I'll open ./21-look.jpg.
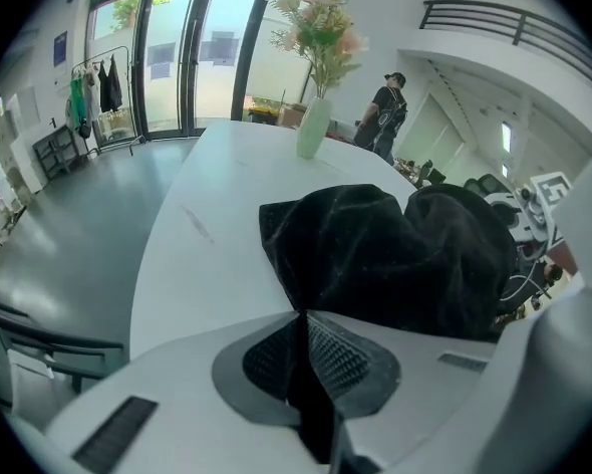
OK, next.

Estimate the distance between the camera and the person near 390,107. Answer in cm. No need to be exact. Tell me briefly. Looks like 123 cm.
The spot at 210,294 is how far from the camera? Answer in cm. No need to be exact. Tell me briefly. 10 cm, roughly.
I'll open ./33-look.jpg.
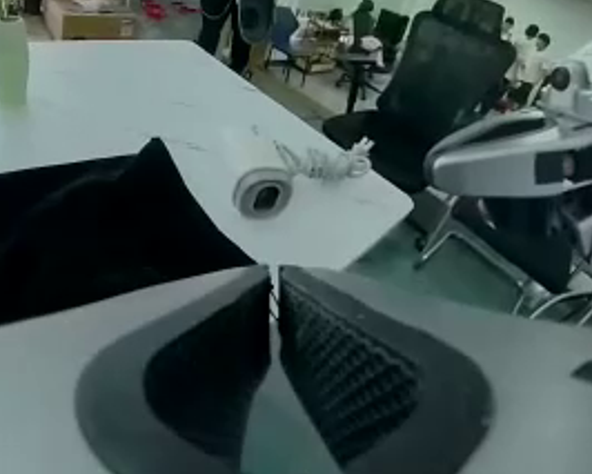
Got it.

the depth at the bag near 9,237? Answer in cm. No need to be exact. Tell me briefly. About 26 cm from the camera.
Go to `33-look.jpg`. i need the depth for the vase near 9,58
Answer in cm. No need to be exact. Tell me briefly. It's about 32 cm away.
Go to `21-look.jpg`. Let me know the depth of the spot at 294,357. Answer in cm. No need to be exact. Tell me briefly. Roughly 9 cm.
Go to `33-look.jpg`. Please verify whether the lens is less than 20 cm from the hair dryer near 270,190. No.
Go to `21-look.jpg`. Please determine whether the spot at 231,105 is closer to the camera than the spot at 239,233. No.
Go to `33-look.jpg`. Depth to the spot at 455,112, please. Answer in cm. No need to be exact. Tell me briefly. Estimated at 134 cm.
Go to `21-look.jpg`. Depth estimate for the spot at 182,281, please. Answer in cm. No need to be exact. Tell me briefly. Approximately 10 cm.
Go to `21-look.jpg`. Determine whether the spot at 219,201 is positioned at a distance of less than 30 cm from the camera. Yes.
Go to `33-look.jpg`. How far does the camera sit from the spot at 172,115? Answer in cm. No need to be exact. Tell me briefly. That's 49 cm.
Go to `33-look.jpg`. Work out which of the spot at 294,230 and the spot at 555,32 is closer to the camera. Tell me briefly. Going with the spot at 294,230.
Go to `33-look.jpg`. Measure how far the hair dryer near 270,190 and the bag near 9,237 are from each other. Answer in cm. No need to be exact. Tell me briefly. They're about 26 cm apart.
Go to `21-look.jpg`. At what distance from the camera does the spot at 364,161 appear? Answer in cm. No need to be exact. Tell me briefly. Around 46 cm.
